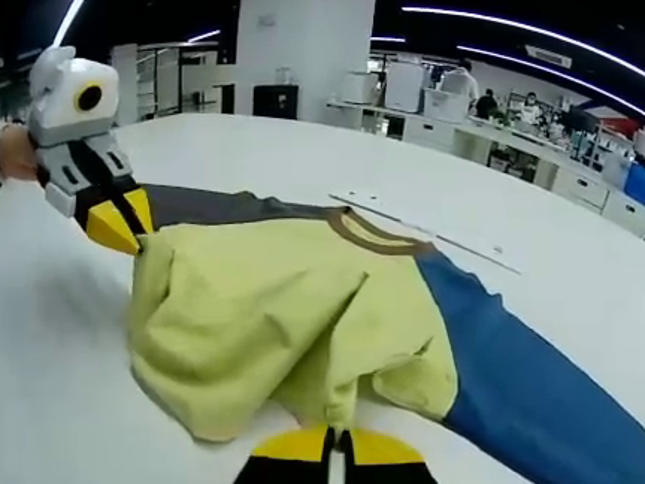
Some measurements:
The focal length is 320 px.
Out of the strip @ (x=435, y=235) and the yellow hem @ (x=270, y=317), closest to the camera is the yellow hem.
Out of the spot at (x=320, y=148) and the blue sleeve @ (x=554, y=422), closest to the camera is the blue sleeve @ (x=554, y=422).
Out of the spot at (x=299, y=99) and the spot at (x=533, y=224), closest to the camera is the spot at (x=533, y=224).
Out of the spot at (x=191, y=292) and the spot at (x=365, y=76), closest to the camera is the spot at (x=191, y=292).
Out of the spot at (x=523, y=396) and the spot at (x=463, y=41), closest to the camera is the spot at (x=523, y=396).
